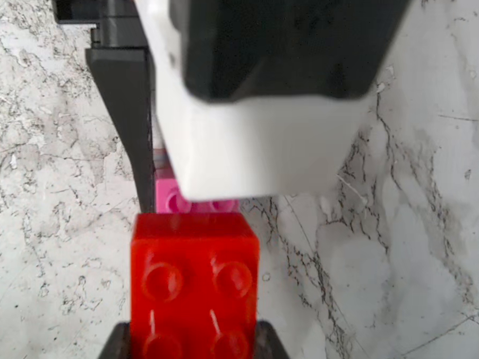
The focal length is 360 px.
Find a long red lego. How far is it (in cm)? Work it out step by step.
Pixel: (194, 253)
Edge pixels: (131, 341), (252, 342)
Size in pixels = sqrt((252 - 131)**2 + (342 - 341)**2) = 121 px
Actual size ~ 2.9 cm
Distance from the camera = focal length * actual size / size in pixels = 360 * 2.9 / 121 = 8.6 cm
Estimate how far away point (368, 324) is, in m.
0.25
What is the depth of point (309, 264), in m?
0.23
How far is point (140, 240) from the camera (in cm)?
8.6
